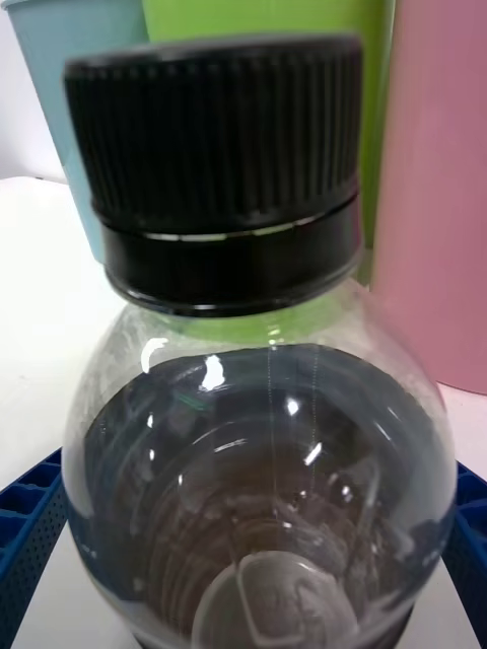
What's the distance from my viewpoint to the point at (384, 107) in mm? A rough figure will do. Just the number.
239

Tell me the distance from the viewpoint to the point at (84, 200). (in mm) A rough figure will do. Just the number.
380

The point at (176, 39) — depth in mm? A rough figure will do. Just the number.
220

Quick one: the point at (98, 338) or the point at (16, 434), which is farther out from the camera?
point at (98, 338)

How far does the point at (25, 89) lie from the point of view of this shot in mm? A rough figure will do. Just the number.
631

what depth is the point at (57, 415) at
(in mm) A rough figure will do. Just the number.
257

Give me the direct distance from the point at (98, 338) to the point at (176, 39). (in mm) A rough figure will do. Just the number.
213

